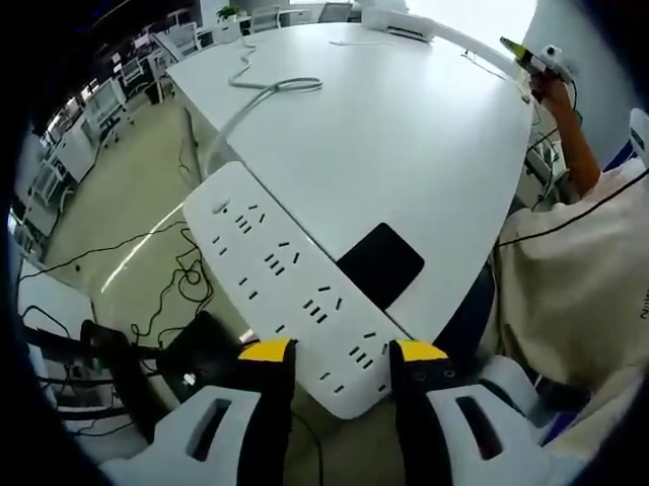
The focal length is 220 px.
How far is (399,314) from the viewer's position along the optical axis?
0.477 feet

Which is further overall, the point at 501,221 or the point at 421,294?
the point at 501,221

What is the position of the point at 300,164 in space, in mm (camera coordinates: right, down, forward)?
(-37, -76, 194)

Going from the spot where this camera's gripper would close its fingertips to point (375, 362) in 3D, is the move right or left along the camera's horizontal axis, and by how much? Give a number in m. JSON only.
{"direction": "right", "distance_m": 0.026}

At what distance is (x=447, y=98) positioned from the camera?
1.016ft

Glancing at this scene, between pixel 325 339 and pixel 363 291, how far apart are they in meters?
0.045

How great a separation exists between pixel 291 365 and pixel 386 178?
0.573 feet

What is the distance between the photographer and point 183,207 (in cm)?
15.5

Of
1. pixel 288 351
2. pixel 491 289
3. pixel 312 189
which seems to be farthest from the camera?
pixel 491 289

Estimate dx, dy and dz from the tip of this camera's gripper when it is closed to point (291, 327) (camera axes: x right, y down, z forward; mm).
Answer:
(-27, 3, 1)

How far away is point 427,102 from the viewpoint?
0.928 feet

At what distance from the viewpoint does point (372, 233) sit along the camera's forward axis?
0.168 meters

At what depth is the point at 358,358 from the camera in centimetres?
11.9

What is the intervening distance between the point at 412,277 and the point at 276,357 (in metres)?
0.114

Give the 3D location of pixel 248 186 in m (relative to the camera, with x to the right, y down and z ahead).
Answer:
(-0.075, -0.047, 0.163)

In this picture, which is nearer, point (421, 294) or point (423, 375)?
point (423, 375)

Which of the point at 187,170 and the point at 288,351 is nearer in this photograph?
the point at 288,351

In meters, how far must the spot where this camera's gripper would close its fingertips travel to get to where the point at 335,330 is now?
0.004

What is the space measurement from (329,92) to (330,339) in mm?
319

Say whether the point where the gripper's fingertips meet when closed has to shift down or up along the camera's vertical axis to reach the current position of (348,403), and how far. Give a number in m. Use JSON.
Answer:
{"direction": "down", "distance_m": 0.051}

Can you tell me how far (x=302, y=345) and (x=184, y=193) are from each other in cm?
135.7

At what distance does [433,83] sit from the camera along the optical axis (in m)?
0.340

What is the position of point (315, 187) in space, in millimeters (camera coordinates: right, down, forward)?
(-20, -49, 184)

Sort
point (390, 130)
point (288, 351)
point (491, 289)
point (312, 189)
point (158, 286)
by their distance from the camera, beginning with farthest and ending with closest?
point (158, 286), point (491, 289), point (390, 130), point (312, 189), point (288, 351)

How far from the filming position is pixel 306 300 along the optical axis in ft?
0.432

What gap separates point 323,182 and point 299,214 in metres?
0.039

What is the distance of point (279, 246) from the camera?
14.4cm
